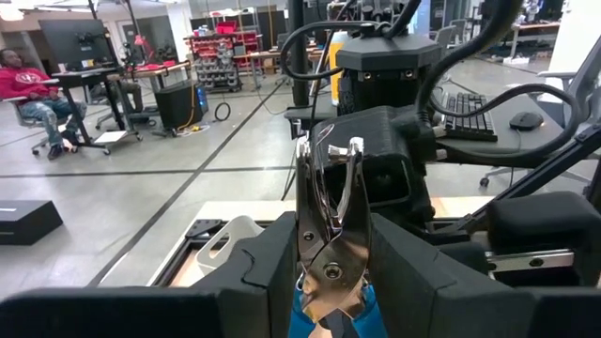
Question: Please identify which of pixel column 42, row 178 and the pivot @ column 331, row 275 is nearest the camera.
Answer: The pivot @ column 331, row 275 is closer.

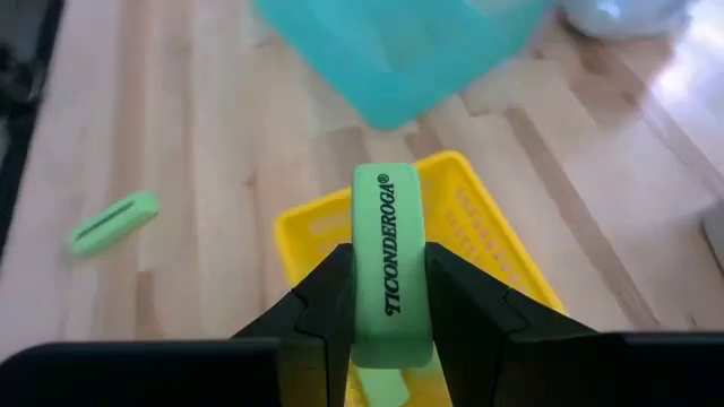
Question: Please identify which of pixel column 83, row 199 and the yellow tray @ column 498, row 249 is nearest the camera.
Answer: The yellow tray @ column 498, row 249 is closer.

